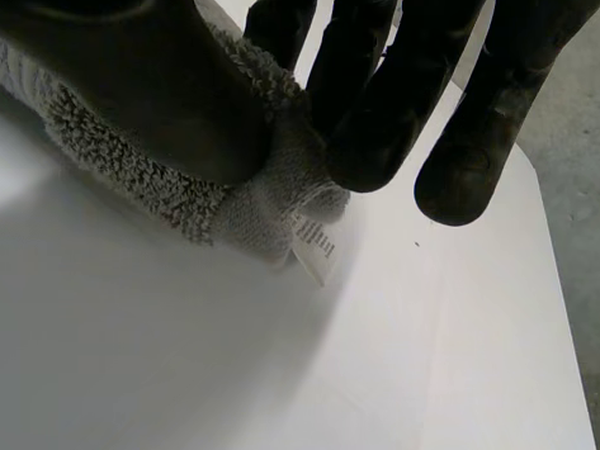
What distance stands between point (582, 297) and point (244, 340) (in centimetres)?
70.5

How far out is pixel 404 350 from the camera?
21.2 cm

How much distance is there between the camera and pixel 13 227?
0.443ft

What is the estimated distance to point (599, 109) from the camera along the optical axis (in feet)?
1.957

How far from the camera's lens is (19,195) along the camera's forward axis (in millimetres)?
141

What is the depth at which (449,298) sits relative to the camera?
0.265m

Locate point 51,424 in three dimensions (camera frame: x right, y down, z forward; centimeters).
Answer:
(-5.9, 4.7, 11.7)

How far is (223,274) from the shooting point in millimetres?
173

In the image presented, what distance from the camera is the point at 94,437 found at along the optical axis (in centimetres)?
12.1

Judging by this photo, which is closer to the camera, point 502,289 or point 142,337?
point 142,337

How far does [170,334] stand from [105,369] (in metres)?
0.022

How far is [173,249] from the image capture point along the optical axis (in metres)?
0.164

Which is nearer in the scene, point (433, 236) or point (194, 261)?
point (194, 261)

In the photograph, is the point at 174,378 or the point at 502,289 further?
the point at 502,289

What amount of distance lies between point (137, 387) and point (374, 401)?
0.295 ft

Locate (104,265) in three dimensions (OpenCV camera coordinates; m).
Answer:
(-0.057, 0.012, 0.146)

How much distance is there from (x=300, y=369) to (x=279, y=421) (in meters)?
0.021
